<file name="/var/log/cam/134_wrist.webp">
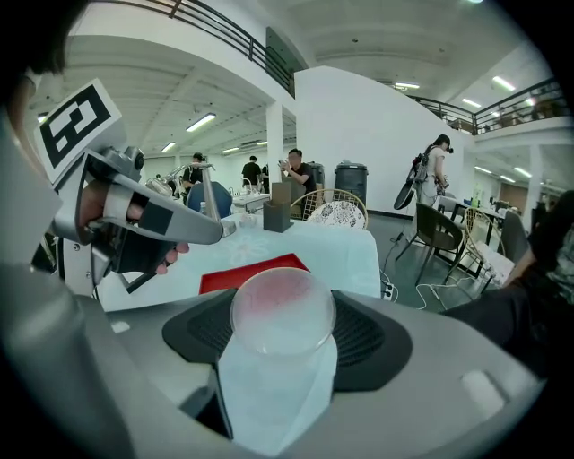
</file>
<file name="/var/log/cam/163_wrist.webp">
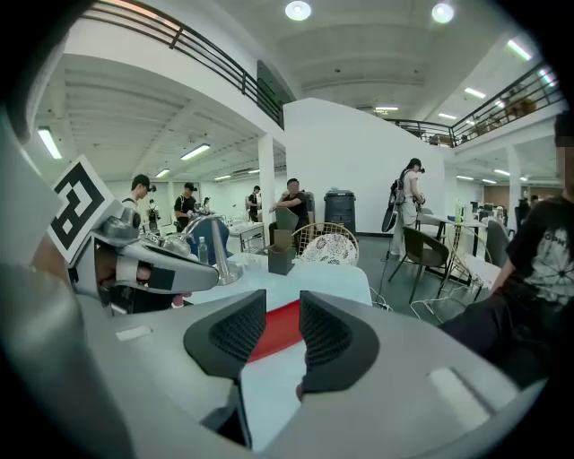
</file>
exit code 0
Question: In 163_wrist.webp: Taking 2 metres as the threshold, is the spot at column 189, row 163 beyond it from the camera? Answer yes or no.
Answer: yes

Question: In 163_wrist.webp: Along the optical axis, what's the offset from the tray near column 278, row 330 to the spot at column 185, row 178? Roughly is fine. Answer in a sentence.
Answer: It's 4.4 metres deeper.

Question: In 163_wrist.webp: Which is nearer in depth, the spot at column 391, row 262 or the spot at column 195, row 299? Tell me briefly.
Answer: Going with the spot at column 195, row 299.

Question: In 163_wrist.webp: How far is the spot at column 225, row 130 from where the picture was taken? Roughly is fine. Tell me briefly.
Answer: 2.5 metres, roughly.

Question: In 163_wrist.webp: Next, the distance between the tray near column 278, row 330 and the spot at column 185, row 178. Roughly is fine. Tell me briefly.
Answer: About 6.4 metres apart.

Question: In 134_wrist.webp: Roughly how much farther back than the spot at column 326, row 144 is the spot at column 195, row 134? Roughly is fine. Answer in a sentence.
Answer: It's 0.9 metres deeper.

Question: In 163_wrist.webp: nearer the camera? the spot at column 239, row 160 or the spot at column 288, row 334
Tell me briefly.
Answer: Closer: the spot at column 288, row 334

